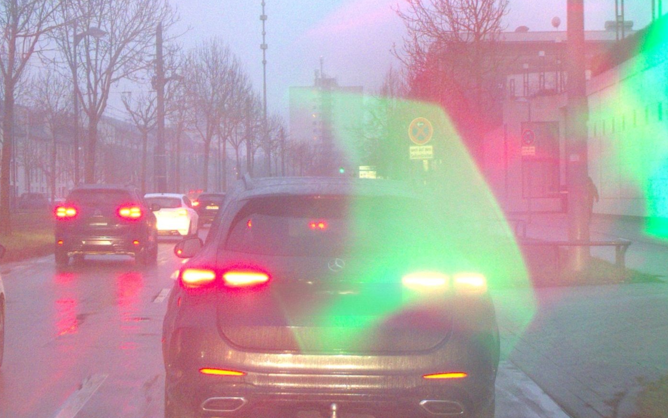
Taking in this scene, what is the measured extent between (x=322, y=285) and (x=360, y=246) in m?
0.27

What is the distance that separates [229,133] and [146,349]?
3.76 feet

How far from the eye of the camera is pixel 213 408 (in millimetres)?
8207

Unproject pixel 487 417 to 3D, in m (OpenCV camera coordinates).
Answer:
(0.77, 1.04, 8.19)

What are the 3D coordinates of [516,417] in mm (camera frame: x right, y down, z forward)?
(918, 1045, 8224)

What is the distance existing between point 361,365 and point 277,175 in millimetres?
1036

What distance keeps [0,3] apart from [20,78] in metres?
1.90

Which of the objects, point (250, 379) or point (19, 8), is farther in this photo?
point (19, 8)

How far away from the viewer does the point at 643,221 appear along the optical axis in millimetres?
8151

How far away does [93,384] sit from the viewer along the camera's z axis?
8.18 m

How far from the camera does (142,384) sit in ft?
27.1

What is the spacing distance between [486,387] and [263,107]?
1799 mm

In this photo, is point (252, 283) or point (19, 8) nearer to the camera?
point (252, 283)

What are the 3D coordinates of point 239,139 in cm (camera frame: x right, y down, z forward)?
(-47, -35, 824)

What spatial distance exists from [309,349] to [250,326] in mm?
323

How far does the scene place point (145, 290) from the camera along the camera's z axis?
26.8 ft

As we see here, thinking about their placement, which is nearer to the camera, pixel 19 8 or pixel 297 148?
pixel 297 148

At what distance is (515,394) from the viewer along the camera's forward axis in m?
8.27

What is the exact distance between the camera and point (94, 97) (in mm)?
53136

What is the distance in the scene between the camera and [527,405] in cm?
820

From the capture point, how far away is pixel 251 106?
8.24 meters
